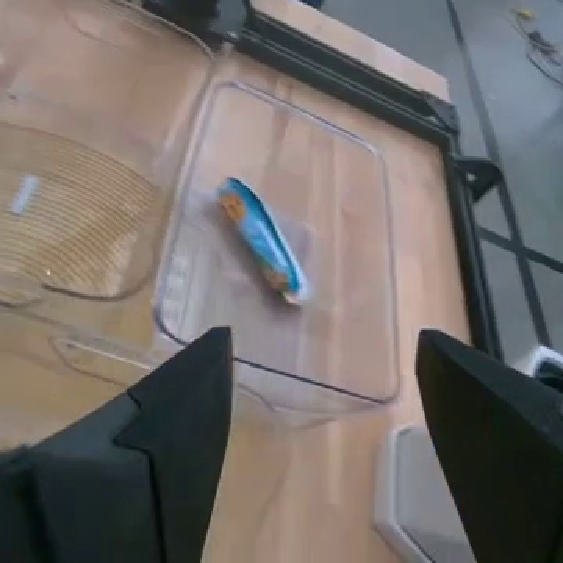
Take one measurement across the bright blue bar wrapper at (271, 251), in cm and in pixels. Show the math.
Physical size ≈ 12.4 cm
Edge pixels: (227, 179), (301, 300)
Size in the image = √((301 - 227)² + (300 - 179)²) = 142 px
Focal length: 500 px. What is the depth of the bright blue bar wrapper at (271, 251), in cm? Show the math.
Depth = focal length × physical size / size in the image = 500 × 12.4 / 142 = 43.7 cm
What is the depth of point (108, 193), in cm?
41.1
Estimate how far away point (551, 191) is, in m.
2.71
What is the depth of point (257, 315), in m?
0.41
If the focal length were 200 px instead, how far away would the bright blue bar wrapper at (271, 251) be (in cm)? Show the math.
Depth = focal length × physical size / size in the image = 200 × 12.4 / 142 = 17.5 cm
